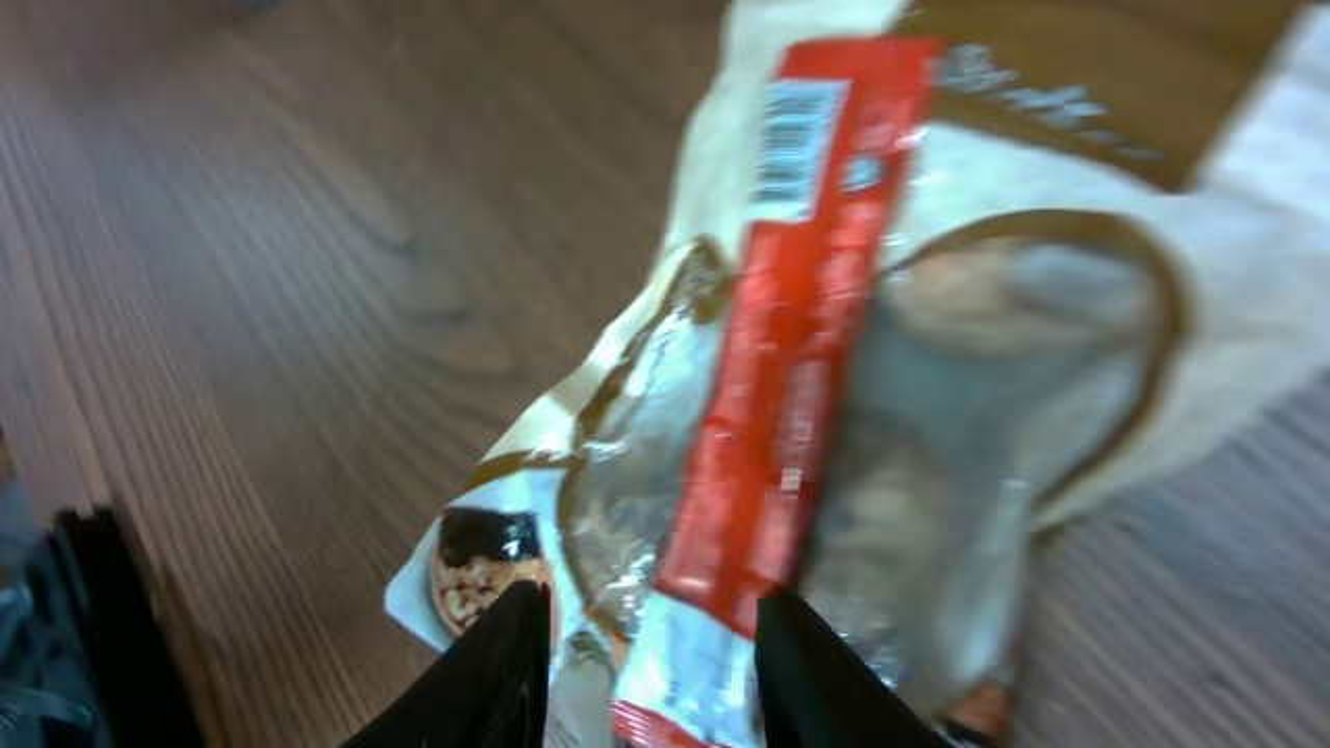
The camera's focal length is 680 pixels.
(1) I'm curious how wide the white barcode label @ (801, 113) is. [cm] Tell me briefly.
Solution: The breadth of the white barcode label @ (801, 113) is about 1.4cm.
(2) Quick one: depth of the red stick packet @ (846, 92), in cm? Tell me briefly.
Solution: The red stick packet @ (846, 92) appears at a camera distance of 14.1cm.
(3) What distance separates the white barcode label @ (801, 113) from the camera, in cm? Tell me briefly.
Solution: Seen from the camera, the white barcode label @ (801, 113) lies at a depth of 14.4cm.
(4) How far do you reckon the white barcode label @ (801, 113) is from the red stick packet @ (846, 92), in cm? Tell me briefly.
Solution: distance from the white barcode label @ (801, 113) to the red stick packet @ (846, 92) is roughly 1.0cm
